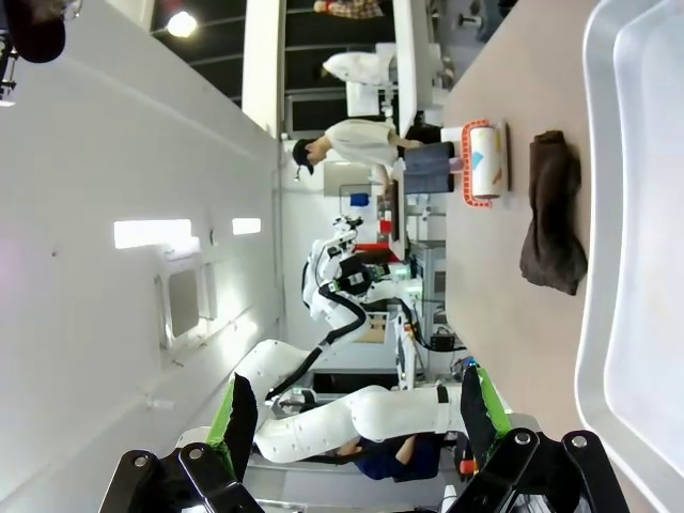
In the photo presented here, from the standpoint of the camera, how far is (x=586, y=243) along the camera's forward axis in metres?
0.34

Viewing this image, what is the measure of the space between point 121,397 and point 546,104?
99.81 inches

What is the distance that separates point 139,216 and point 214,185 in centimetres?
135.2

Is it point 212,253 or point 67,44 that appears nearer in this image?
point 67,44

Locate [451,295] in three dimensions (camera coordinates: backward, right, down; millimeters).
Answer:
(-1002, 290, 83)

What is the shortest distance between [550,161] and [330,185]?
19.256 feet

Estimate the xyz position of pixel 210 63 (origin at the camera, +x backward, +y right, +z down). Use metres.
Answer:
(-5.064, -1.960, -2.983)

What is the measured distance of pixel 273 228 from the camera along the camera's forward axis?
565.1 centimetres

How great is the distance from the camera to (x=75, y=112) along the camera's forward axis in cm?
169.0

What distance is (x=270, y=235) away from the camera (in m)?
5.53

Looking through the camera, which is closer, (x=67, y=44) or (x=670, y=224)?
(x=670, y=224)

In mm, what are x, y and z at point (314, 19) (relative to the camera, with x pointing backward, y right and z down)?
(-5098, -407, -3689)

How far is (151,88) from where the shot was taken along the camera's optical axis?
96.06 inches

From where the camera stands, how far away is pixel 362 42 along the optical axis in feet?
17.02

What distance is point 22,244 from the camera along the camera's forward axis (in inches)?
54.19

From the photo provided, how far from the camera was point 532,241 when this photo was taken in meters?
0.39

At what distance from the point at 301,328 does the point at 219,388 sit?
2.39 metres

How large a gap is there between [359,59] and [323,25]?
1.62 metres

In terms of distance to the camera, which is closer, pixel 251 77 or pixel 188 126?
pixel 188 126

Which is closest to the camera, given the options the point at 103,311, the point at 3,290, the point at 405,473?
the point at 3,290

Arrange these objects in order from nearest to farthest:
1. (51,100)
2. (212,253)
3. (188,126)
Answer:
(51,100), (188,126), (212,253)

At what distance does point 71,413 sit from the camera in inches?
62.53

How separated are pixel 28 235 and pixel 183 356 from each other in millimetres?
1765
